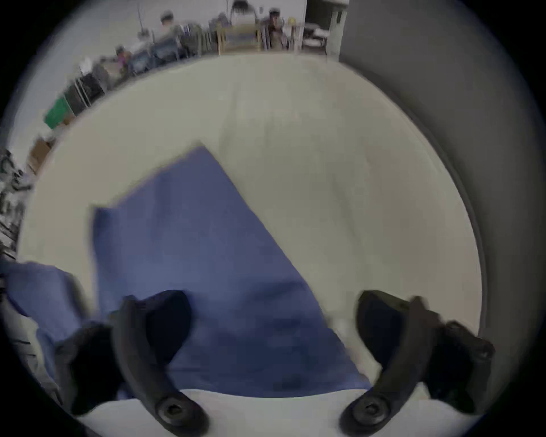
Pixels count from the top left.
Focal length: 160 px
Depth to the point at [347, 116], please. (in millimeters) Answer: 210 mm.
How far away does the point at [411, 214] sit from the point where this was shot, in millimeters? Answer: 142 mm.
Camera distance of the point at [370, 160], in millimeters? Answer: 169 mm.
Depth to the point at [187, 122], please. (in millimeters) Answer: 183 mm.
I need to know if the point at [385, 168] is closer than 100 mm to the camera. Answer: Nope.
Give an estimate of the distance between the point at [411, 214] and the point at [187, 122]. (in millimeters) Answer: 315 mm.
